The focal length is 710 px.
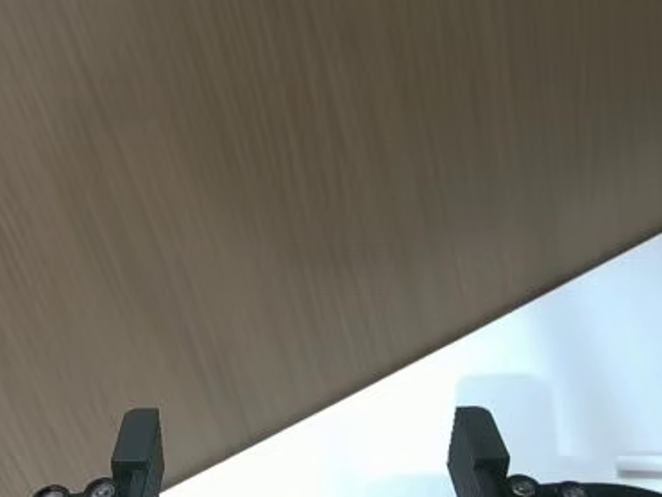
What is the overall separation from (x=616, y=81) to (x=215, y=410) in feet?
1.13

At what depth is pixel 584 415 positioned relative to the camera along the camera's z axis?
0.38 meters

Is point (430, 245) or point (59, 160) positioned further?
point (430, 245)

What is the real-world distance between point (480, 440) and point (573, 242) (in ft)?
1.25

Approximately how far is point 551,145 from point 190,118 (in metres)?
0.25

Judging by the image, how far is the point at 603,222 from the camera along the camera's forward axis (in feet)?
1.73

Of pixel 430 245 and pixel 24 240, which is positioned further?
pixel 430 245

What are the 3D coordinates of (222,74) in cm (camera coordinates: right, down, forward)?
(-5.6, -8.9, 36.2)

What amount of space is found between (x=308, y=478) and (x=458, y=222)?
18.8cm

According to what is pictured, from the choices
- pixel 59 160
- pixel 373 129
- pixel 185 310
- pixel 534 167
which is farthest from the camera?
pixel 534 167

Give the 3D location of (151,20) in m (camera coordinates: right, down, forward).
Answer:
(-0.086, -0.109, 0.338)

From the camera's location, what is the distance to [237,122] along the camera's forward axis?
0.37 meters

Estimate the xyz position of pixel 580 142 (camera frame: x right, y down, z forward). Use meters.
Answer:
(0.169, -0.072, 0.495)

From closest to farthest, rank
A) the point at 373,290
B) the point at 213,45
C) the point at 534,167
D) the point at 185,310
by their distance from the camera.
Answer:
the point at 213,45 < the point at 185,310 < the point at 373,290 < the point at 534,167

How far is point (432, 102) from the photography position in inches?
16.87

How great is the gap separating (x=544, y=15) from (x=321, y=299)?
22.4 centimetres

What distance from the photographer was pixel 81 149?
337 mm

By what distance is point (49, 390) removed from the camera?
1.174 ft

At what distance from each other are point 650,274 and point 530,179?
0.361ft

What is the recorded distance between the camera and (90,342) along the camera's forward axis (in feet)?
1.19

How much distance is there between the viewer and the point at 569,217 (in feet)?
1.67

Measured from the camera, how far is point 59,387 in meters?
0.36

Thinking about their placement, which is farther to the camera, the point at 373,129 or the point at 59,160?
the point at 373,129
